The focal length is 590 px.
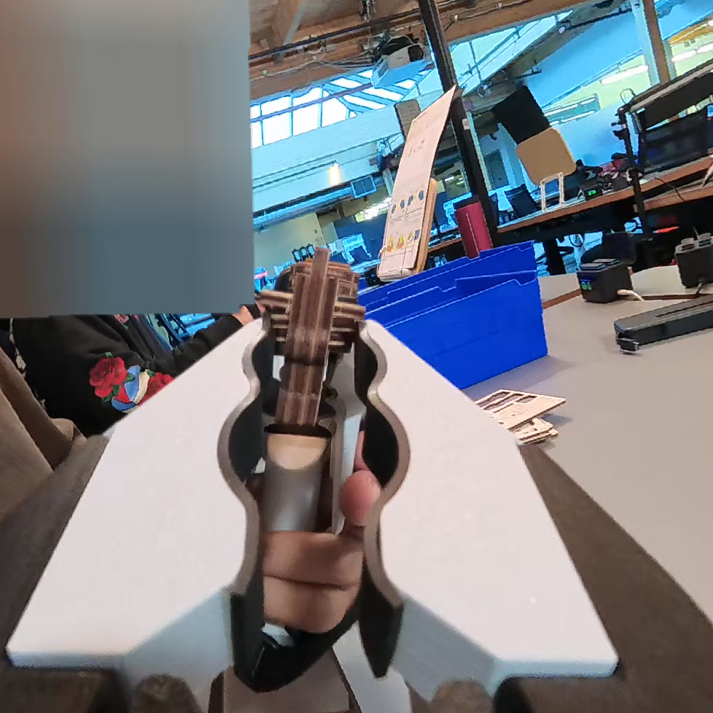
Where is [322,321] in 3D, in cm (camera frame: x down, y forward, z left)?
(-0.7, 13.3, 0.8)

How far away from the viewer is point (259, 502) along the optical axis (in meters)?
0.181

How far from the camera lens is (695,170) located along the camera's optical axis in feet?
8.222

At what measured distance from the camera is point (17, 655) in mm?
59

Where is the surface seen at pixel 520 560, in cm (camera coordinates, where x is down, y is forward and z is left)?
(2.6, 7.5, -2.0)

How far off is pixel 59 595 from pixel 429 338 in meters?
0.614

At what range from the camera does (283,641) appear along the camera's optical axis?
0.825 ft

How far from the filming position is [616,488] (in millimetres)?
379

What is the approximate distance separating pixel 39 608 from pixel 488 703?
50 millimetres

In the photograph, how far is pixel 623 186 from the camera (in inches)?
103.72

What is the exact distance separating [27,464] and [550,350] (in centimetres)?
61.5

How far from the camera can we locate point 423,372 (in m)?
0.112

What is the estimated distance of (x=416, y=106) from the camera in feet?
15.728

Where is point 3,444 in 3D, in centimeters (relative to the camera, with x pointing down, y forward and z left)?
(4.7, 28.7, 18.3)

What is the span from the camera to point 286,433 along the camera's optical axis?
7.41 inches
